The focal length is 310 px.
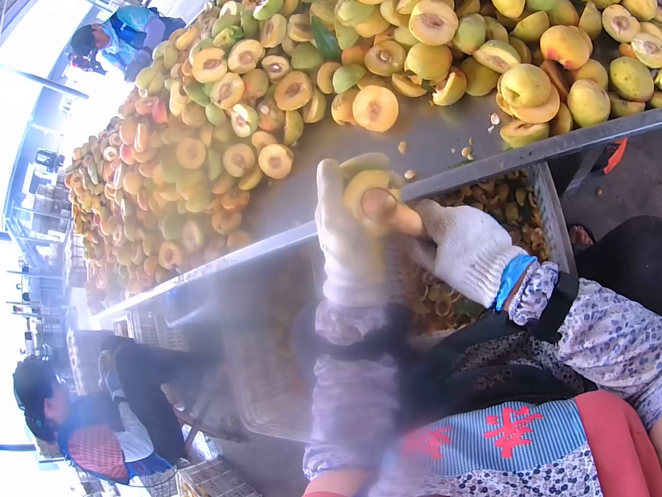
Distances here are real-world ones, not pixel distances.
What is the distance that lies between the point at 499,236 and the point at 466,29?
256mm

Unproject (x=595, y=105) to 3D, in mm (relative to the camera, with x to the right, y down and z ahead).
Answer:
(274, -156, 211)

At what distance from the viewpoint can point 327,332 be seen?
0.939 feet

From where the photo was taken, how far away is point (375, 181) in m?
0.28

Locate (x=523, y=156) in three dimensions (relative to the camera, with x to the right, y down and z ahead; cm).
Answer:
(19.8, -9.8, 26.7)

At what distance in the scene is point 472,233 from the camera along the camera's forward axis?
25.7 cm

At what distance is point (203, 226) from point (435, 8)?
1.730 ft

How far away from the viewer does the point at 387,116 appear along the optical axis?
1.274 feet

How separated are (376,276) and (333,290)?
4.2cm

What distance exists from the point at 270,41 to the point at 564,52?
0.40 m

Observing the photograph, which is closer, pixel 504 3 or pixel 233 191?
pixel 504 3

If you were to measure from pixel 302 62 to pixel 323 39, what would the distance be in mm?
54

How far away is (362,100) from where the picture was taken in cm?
39.6

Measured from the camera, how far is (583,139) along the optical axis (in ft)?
0.75

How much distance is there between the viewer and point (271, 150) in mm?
481

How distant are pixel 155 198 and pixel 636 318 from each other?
0.78 m

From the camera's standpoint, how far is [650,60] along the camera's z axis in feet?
0.49

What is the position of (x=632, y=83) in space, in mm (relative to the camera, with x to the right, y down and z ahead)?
(331, -192, 183)

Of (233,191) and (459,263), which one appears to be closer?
(459,263)

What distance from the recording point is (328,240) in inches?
10.64
